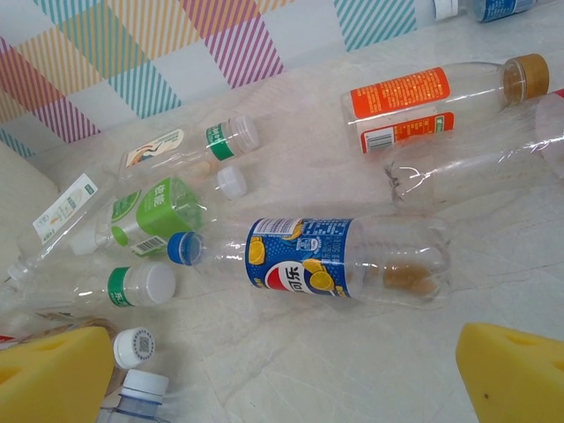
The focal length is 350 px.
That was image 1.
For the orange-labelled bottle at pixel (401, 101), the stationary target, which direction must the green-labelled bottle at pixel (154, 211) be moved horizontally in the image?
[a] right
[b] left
[a] right
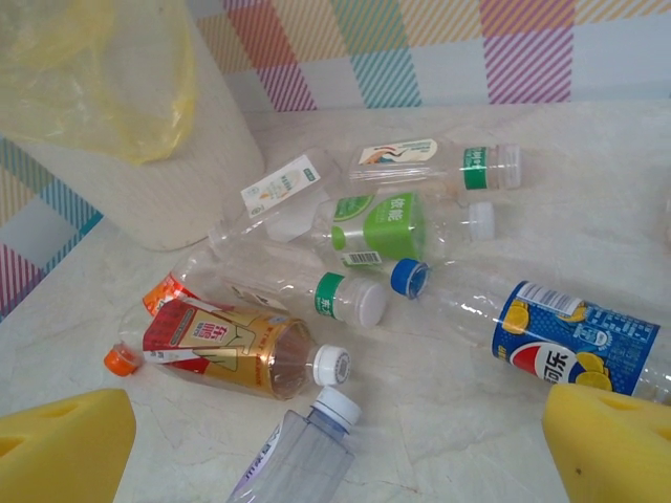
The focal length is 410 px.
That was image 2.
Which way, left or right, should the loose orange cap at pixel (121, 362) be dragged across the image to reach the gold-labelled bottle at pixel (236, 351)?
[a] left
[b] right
[b] right
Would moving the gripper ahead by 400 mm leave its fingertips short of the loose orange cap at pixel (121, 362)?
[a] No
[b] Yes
[a] No
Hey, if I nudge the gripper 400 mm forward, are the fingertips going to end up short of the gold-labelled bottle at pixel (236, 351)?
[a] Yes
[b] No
[b] No
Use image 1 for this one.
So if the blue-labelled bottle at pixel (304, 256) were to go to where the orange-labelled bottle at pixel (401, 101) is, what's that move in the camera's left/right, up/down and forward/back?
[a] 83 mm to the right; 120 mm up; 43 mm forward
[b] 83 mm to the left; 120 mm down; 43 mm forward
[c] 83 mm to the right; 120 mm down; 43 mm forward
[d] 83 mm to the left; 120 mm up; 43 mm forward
[a] 83 mm to the right; 120 mm up; 43 mm forward
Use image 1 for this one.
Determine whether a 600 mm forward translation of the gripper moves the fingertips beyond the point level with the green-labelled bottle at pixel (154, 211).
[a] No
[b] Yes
[b] Yes
